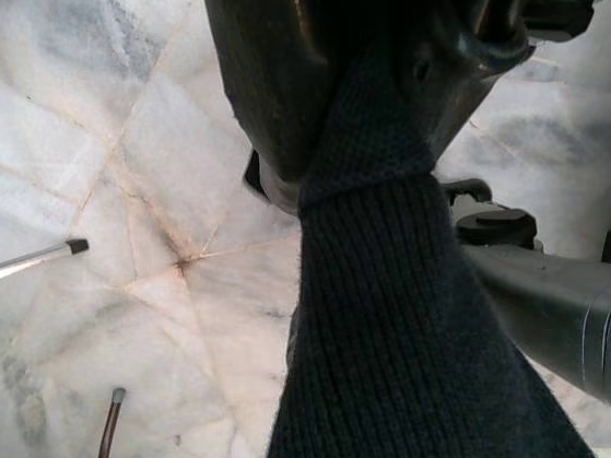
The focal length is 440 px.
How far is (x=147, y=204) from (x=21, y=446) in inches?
27.33

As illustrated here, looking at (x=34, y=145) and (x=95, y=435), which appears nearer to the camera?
(x=34, y=145)

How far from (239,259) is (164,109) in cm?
29.9

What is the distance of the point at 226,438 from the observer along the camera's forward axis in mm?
985

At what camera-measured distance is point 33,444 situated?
3.246ft

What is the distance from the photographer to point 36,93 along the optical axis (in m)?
0.756

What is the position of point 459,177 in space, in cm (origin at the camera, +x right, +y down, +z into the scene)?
(26.4, -8.8, 75.0)

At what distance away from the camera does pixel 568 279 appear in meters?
0.297

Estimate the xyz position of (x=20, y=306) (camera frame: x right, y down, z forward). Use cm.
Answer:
(-58.5, 15.9, 88.2)

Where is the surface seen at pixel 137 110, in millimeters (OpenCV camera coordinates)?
(-289, -203, 757)

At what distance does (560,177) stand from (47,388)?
111.5 centimetres

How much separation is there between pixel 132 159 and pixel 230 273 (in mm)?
274

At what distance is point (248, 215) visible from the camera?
2.668ft

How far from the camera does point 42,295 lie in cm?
87.3

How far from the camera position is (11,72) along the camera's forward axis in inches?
29.45

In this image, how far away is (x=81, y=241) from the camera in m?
0.830

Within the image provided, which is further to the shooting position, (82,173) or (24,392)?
(24,392)

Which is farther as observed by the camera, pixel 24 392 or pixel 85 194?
pixel 24 392

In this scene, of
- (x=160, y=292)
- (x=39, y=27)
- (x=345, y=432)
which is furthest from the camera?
(x=160, y=292)

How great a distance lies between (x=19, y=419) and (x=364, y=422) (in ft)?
3.928

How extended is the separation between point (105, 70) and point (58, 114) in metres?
0.118

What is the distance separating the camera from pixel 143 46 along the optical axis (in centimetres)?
72.7

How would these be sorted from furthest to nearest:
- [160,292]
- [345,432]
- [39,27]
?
[160,292], [39,27], [345,432]
